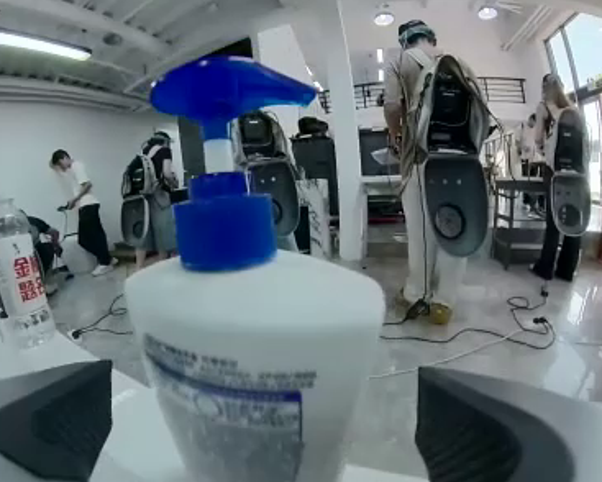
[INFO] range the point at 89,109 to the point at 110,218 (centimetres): 182.9
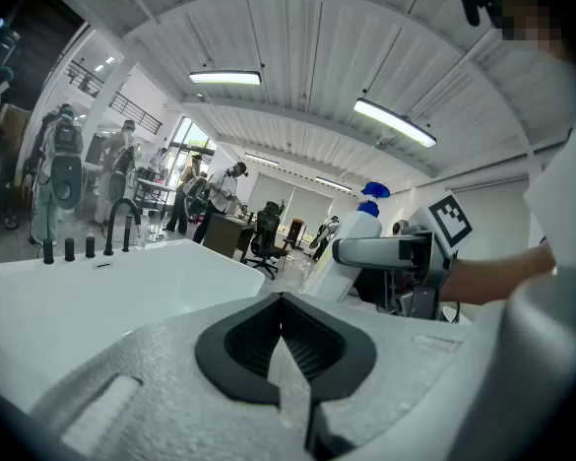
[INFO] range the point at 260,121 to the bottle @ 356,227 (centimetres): 358.5
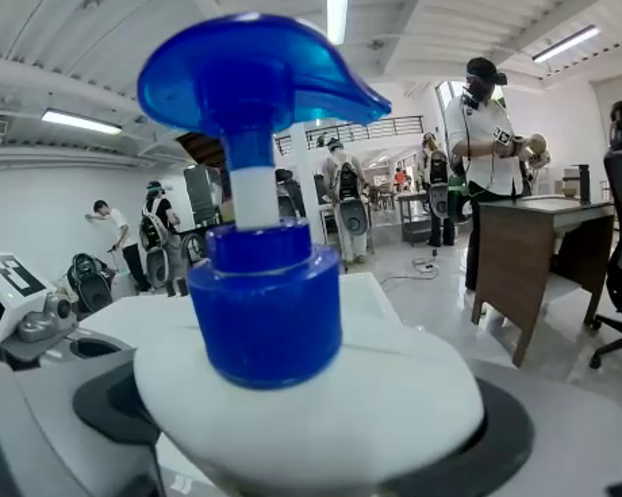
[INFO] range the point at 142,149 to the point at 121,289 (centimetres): 260.9
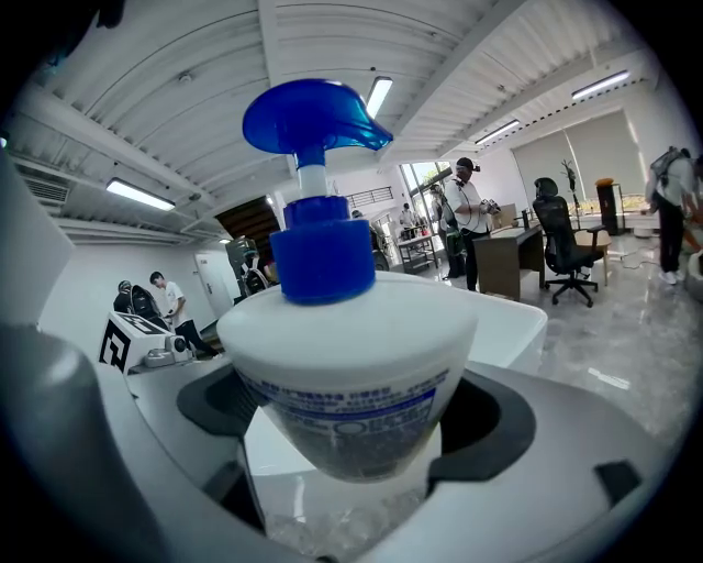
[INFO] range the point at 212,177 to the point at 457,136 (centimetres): 490.0
